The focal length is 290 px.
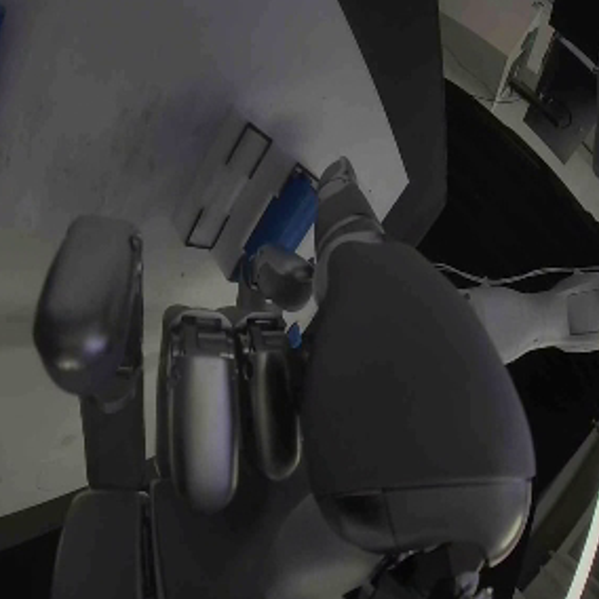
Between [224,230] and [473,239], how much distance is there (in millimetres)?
1343

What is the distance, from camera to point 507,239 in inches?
43.45

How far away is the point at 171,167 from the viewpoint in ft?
0.360

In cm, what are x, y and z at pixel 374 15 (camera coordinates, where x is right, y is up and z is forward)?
(4.5, 13.2, 13.0)

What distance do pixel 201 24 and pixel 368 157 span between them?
0.172 m

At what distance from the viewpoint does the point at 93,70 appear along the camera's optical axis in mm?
64

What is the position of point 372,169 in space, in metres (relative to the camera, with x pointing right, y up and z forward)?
(0.066, 0.093, 0.241)

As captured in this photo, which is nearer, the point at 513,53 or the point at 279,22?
the point at 279,22

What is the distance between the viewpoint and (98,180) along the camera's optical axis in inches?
3.47

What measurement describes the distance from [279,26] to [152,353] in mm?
158

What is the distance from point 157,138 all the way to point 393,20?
15.5 cm

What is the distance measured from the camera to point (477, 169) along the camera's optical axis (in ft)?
3.790

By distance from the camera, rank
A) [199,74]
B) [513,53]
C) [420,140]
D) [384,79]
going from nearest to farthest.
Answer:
[199,74]
[384,79]
[420,140]
[513,53]

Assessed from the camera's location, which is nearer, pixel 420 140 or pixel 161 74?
pixel 161 74

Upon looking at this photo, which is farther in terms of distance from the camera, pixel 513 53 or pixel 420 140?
pixel 513 53

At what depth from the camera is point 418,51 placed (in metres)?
0.180

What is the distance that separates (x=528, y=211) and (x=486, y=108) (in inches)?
18.65

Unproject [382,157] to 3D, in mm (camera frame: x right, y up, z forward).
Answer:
(77, 104, 241)

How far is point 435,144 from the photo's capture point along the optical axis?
0.333 m

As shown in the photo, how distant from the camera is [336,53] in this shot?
0.131m

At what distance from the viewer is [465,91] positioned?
3.841 ft

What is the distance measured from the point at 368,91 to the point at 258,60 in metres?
0.096

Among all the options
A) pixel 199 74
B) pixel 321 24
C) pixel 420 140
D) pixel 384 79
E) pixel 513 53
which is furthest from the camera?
pixel 513 53
